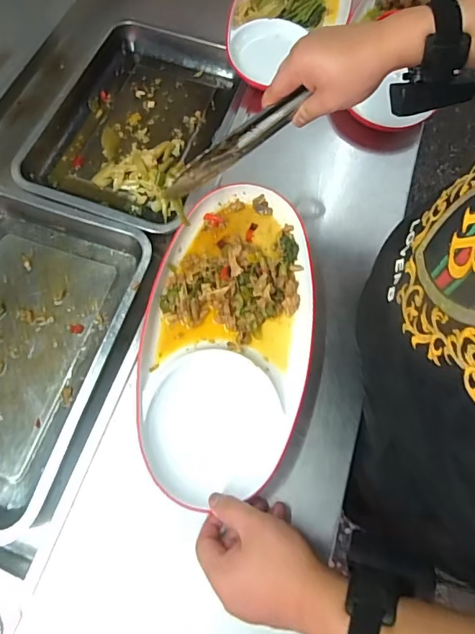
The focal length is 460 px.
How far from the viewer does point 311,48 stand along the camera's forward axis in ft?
1.223

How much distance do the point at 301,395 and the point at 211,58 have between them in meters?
0.536

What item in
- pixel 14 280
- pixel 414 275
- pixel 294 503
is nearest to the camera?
pixel 414 275

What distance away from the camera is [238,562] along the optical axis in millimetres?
444

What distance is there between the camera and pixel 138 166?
0.630m

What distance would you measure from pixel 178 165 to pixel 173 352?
287 mm

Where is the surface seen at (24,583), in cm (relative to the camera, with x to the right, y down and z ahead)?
(-19.5, 22.9, 49.5)

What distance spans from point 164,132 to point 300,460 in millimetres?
487

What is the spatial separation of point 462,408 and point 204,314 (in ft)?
0.979

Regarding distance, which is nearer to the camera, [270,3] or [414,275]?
[414,275]

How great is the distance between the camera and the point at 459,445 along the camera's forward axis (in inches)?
12.63

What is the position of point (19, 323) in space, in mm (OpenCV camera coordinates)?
(-273, -5, 595)

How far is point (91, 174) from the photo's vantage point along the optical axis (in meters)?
0.650

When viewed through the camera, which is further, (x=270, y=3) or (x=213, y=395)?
(x=270, y=3)

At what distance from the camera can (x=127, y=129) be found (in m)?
0.666

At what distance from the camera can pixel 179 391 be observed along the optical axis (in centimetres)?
51.4

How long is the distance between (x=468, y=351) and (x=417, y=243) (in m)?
0.098

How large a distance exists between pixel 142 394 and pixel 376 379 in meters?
0.237

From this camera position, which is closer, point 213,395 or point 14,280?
point 213,395

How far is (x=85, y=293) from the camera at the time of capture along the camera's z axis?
1.998ft

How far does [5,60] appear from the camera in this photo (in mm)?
718

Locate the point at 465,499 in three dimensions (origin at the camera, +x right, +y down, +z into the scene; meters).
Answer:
(0.148, 0.108, 0.335)

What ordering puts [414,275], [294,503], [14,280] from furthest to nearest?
[14,280] > [294,503] > [414,275]
